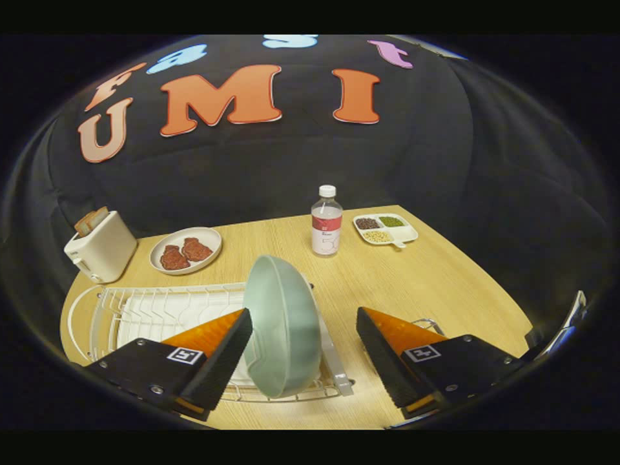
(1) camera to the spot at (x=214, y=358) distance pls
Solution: The depth is 7.1 centimetres.
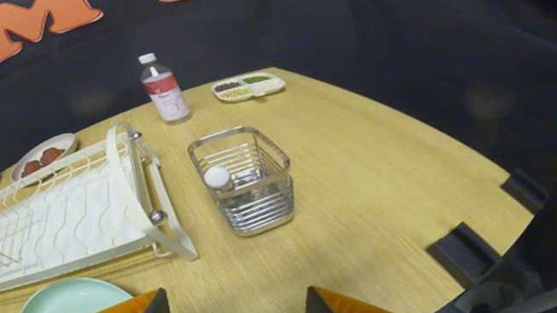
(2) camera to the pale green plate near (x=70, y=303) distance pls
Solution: The depth is 20.1 centimetres.
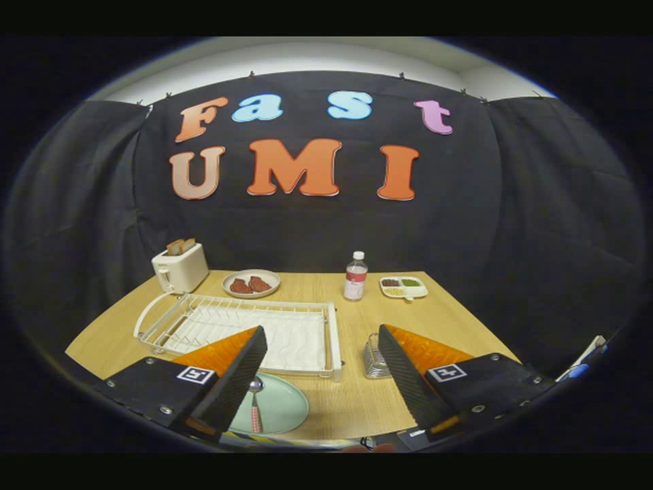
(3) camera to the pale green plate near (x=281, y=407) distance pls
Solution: The depth is 26.4 centimetres.
